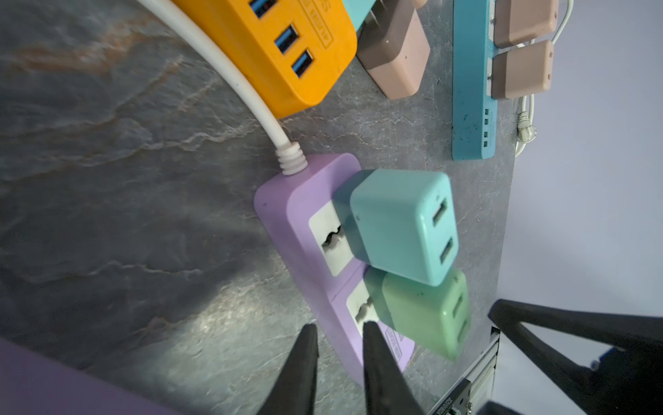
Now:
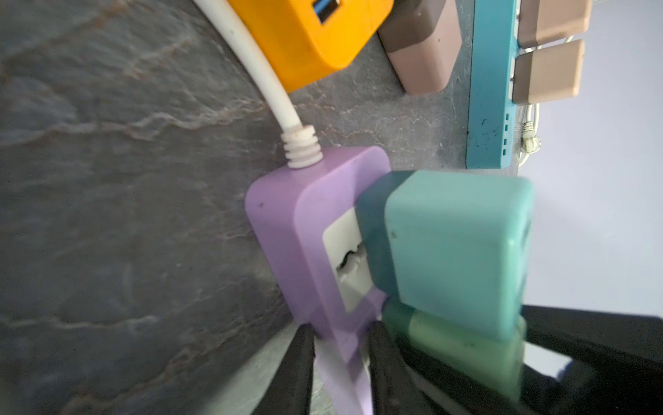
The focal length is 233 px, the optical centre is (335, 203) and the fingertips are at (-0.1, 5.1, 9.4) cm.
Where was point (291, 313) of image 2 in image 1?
[293, 277]
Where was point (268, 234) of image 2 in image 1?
[270, 224]
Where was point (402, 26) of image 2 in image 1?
[375, 50]
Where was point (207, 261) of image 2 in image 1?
[232, 234]
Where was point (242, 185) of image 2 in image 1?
[254, 180]
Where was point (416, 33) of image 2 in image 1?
[386, 55]
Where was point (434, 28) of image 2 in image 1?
[400, 50]
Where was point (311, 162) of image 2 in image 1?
[298, 170]
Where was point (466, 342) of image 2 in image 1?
[418, 292]
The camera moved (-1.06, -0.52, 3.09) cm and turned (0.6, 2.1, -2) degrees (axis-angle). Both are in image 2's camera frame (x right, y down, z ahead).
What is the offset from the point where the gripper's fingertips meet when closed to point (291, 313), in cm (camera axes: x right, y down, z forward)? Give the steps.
In image 1: (293, 277)
Lens distortion: small
Corrected for the turn = (293, 277) rotated by (-0.6, -2.1, 2) degrees = (281, 279)
Shift in y = 279 − 313 = -34 px
Pixels from centre = 279 − 203 = 76 px
Depth = (focal length × move down − pixels from centre × move ahead) / shift = (233 × (-0.52) − 76 × 3.09) / (-34) = (-121.16 − 234.84) / (-34) = -356 / (-34) = 10.5 cm
Right of the camera ≈ -2.0 cm
Down from the camera ≈ 4.6 cm
From the fingertips = (right, down, depth) − fingertips = (-2.0, 4.6, 10.5) − (-0.1, 5.1, 9.4) = (-1.9, -0.5, 1.1) cm
Is that point where the fingertips would close? maybe
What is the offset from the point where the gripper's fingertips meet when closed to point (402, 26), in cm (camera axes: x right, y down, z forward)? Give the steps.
In image 1: (375, 50)
Lens distortion: small
Corrected for the turn = (375, 50) rotated by (-0.6, -2.1, 2) degrees = (371, 56)
Shift in x = 371 − 402 = -31 px
Pixels from centre = 371 − 335 = 36 px
Depth = (focal length × move right − pixels from centre × move ahead) / shift = (233 × (-1.06) − 36 × 3.09) / (-31) = (-246.98 − 111.24) / (-31) = -358.22 / (-31) = 11.6 cm
Right of the camera ≈ 3.3 cm
Down from the camera ≈ -8.3 cm
From the fingertips = (right, down, depth) − fingertips = (3.3, -8.3, 11.6) − (-0.1, 5.1, 9.4) = (3.4, -13.4, 2.2) cm
Is that point where the fingertips would close? no
